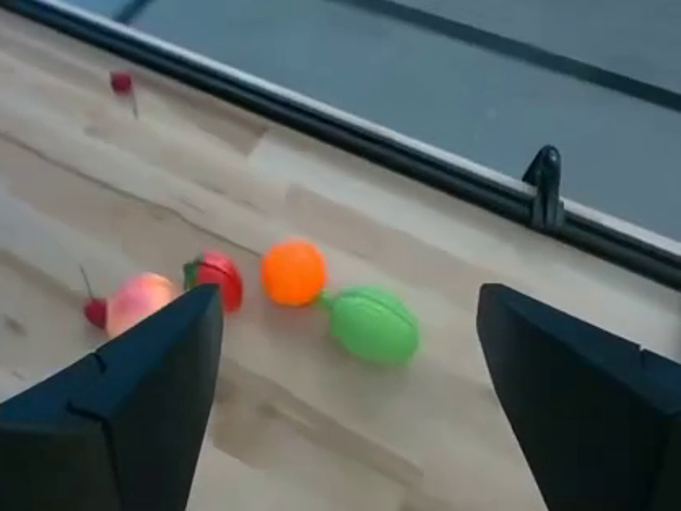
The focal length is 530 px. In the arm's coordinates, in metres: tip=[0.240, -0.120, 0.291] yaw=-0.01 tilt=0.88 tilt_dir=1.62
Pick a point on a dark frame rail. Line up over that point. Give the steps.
Dark frame rail: at (333, 131)
Where the gripper would land: (361, 456)
Error right in the picture ≈ -0.014 m
Error up in the picture ≈ 0.278 m
Picture right, in the arm's axes = (cos(yaw), sin(yaw)) = (cos(-0.01), sin(-0.01)) = (1.000, -0.010)
Picture up, in the arm's axes = (-sin(yaw), cos(yaw)) = (0.010, 1.000)
Move = error right · picture right + error up · picture up = -0.014 · (1.000, -0.010) + 0.278 · (0.010, 1.000) = (-0.011, 0.278) m
New position = tip + move = (0.240, -0.120) + (-0.011, 0.278) = (0.229, 0.158) m
Length of the move = √((-0.011)² + 0.278²) = 0.278 m
Lined up already (within 0.02 m)? 0.278 ≥ 0.02, so no
